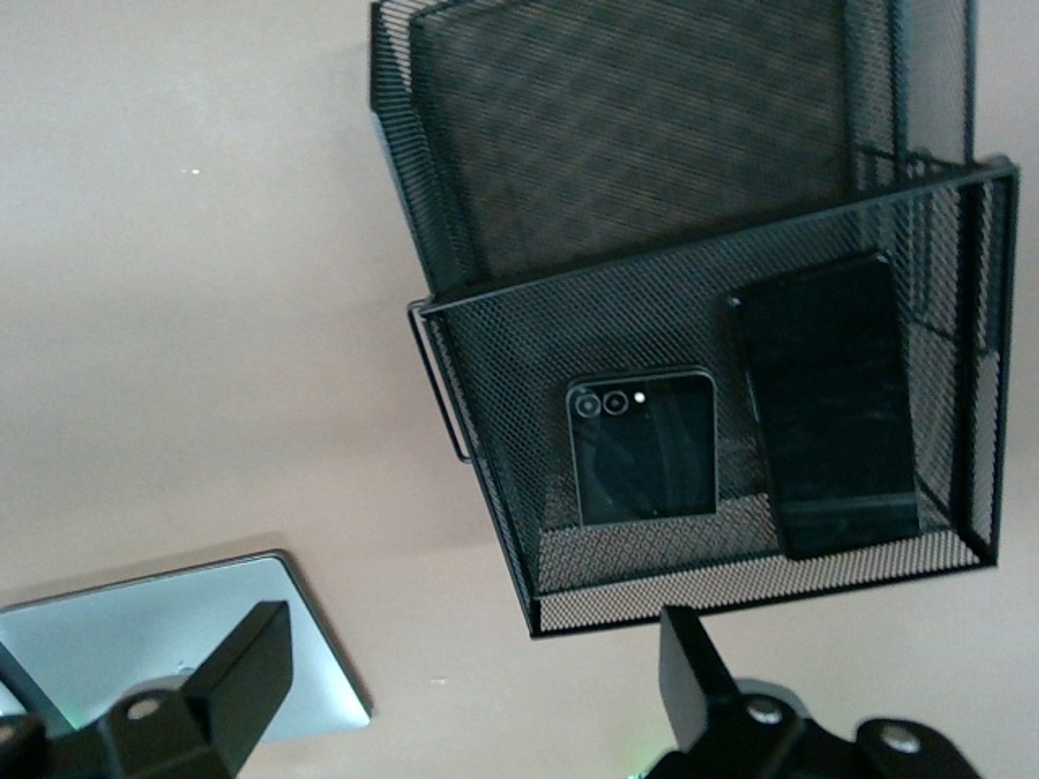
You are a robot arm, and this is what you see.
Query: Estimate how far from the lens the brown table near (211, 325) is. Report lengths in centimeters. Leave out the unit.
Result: 45.1
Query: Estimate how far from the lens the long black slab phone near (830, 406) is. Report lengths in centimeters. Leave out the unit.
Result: 30.0
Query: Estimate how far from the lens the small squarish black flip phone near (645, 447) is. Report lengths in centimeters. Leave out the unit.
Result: 31.3
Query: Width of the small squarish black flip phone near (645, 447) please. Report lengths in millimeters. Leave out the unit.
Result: 69
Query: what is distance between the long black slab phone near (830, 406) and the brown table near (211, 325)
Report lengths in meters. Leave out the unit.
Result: 0.405
